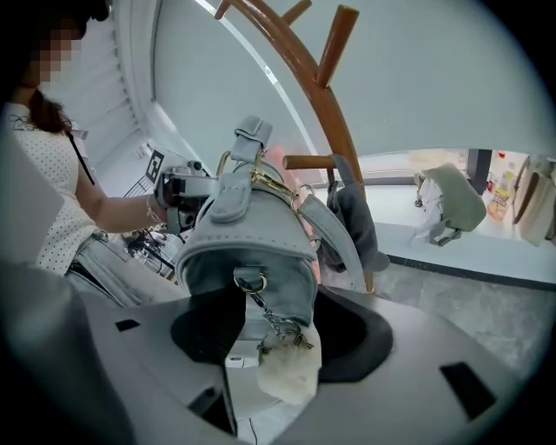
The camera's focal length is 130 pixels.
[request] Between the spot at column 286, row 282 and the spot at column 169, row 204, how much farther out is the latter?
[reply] 0.105m.
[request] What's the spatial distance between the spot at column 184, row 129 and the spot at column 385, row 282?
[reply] 2.495m.
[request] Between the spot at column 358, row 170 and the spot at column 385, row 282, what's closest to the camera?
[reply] The spot at column 358, row 170.
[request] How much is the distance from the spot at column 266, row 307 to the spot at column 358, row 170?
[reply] 0.213m.
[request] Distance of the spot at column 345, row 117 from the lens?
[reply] 0.445m.
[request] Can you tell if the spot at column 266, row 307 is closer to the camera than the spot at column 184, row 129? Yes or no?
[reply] Yes.
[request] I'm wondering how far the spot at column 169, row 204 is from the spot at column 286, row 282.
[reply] 0.233m.
